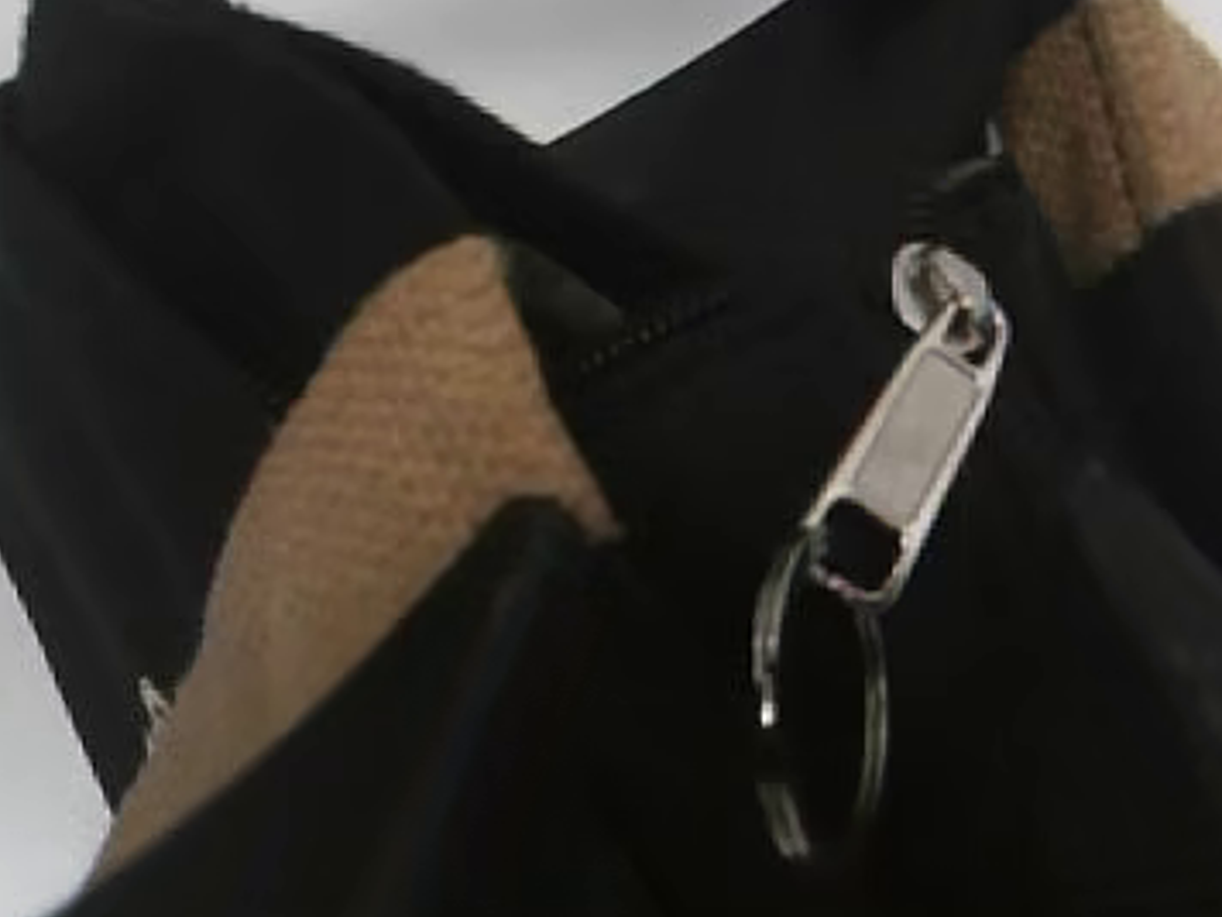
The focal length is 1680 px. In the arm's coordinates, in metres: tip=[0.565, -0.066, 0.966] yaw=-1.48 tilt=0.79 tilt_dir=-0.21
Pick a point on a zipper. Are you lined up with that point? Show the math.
Zipper: pixel (907, 427)
Spot straight below the gripper: (806, 643)
Gap right in the image ≈ 0.009 m
Gap up in the image ≈ 0.017 m
Image right, in the arm's axes = (cos(yaw), sin(yaw)) = (cos(-1.48), sin(-1.48)) = (0.091, -0.996)
Image up, in the arm's axes = (-sin(yaw), cos(yaw)) = (0.996, 0.091)
Move = gap right * image right + gap up * image up = 0.009 * (0.091, -0.996) + 0.017 * (0.996, 0.091) = (0.018, -0.007) m
New position = tip + move = (0.565, -0.066) + (0.018, -0.007) = (0.583, -0.073) m
Length of the move = sqrt(0.018^2 + (-0.007)^2) = 0.019 m
Lined up (within 0.02 m)? 0.019 < 0.02, so yes
